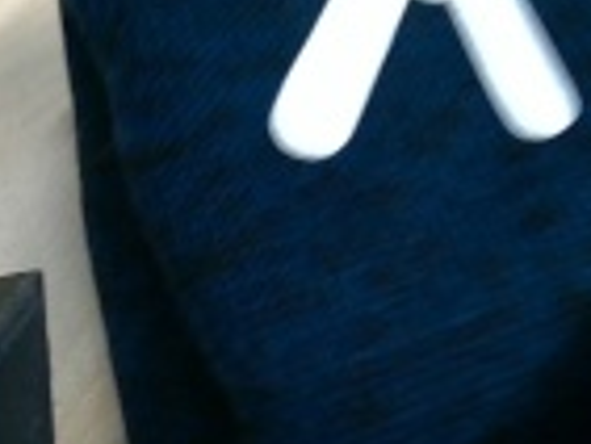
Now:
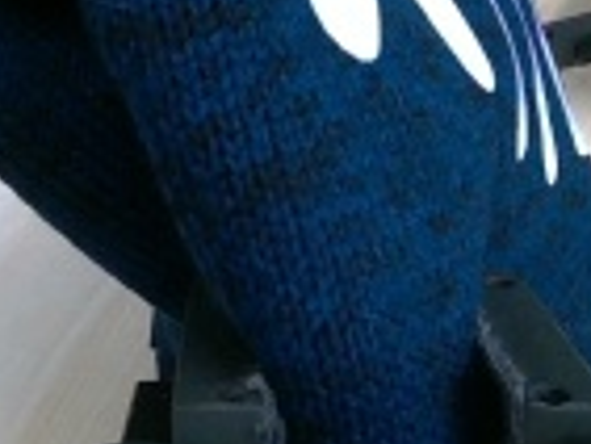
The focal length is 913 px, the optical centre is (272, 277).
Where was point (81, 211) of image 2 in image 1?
moved
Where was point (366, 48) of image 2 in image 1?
moved
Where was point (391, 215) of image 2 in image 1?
moved
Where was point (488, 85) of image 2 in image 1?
moved
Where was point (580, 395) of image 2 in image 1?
on the gripper
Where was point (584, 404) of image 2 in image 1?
on the gripper
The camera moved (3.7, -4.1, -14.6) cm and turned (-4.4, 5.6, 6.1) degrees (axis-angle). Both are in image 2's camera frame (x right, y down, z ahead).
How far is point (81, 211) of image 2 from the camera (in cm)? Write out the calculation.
Same point in image 1: it moved, so can't triangulate
Depth by eye ≈ 10.6 cm
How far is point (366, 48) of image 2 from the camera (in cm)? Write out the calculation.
Same point in image 1: it moved, so can't triangulate
Depth by eye ≈ 9.1 cm
